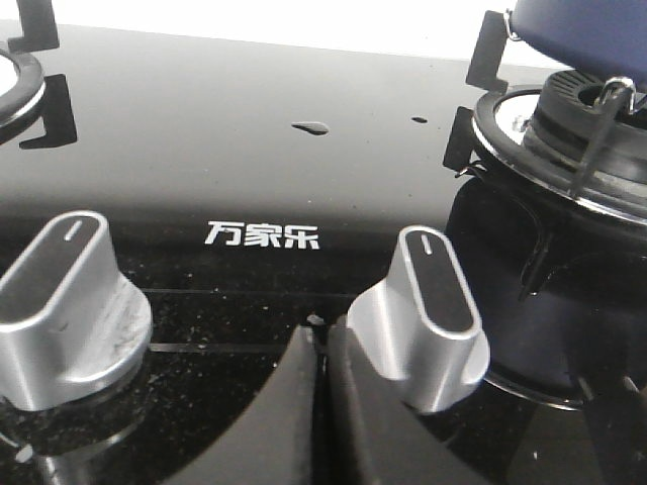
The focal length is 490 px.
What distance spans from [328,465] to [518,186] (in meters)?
0.214

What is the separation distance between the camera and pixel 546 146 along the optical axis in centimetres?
27.6

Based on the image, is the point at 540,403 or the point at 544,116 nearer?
the point at 540,403

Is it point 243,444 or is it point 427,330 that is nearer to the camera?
point 243,444

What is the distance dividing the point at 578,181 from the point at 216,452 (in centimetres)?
23.7

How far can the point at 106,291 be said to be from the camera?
136 mm

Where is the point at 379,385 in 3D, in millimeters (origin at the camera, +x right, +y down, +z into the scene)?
(9, 25, 77)

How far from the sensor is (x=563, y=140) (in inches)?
10.60

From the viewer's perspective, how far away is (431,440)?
0.205 feet

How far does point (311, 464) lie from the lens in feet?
0.229

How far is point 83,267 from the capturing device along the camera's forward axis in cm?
12.4

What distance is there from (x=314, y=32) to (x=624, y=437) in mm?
452

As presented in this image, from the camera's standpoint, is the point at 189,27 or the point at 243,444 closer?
the point at 243,444

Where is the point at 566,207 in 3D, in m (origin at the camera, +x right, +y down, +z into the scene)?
(0.120, -0.006, 0.247)

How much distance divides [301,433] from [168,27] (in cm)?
48.2

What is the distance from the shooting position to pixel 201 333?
0.517 ft

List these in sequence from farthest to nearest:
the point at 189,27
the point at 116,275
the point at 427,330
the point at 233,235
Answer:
the point at 189,27, the point at 233,235, the point at 116,275, the point at 427,330

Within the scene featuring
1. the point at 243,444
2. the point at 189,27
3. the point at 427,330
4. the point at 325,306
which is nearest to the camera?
the point at 243,444

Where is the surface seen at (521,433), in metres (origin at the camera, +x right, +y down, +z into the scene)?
(0.056, 0.061, 0.142)

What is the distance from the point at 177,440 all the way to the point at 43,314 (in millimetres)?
47

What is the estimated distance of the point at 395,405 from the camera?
71 millimetres

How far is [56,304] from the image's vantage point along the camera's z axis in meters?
0.112

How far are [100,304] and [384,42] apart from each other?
18.10 inches
